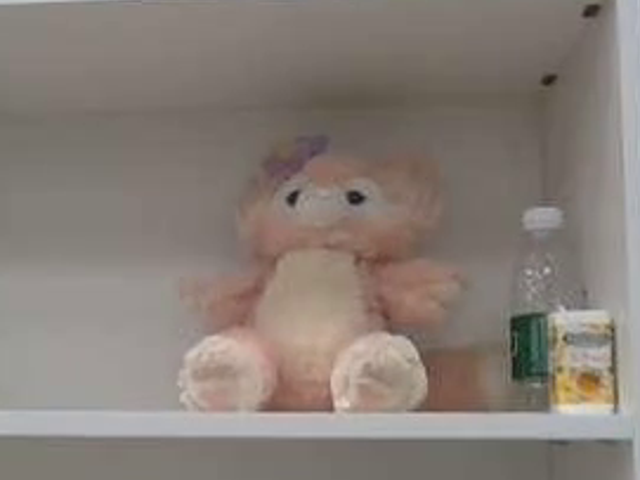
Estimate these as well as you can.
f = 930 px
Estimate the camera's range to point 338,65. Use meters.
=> ~0.885 m
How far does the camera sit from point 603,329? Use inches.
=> ~28.6 in
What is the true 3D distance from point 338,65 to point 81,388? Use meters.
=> ~0.405 m
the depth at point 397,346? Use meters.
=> ~0.706 m
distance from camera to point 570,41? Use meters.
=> ~0.859 m
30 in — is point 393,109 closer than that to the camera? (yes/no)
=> No
